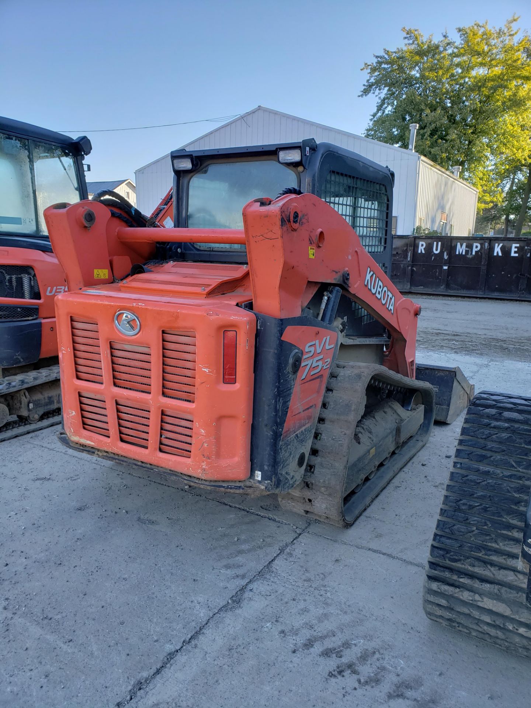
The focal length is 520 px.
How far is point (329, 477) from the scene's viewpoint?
288 cm

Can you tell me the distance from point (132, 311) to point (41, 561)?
4.83 ft

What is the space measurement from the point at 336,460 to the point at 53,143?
14.5 feet

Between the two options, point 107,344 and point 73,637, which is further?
point 107,344

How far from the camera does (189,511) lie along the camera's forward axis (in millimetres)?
3398

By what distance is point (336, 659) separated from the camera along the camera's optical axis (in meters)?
2.19

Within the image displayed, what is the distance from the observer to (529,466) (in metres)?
2.22

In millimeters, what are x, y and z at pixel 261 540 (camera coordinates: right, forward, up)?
(-23, 3057, -1096)

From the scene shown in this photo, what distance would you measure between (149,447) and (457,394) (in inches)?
140

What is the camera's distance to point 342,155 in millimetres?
3410

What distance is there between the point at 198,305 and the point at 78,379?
942 mm

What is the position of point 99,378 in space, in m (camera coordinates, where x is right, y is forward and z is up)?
(-0.92, 2.89, -0.14)

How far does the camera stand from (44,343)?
4816mm

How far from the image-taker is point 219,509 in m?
3.41

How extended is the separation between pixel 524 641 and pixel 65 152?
18.6 feet

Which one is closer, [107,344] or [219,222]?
[107,344]

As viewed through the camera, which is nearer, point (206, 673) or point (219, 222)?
point (206, 673)

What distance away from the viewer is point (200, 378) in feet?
8.23

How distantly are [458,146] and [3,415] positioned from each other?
112 ft

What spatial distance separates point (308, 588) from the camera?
8.68ft

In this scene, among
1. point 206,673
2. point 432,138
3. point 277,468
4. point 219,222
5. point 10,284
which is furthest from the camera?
point 432,138

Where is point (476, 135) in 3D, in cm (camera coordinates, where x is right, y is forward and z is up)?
(1337, 3284, 1384)

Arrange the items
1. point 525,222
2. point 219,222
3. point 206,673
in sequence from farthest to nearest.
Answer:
point 525,222
point 219,222
point 206,673
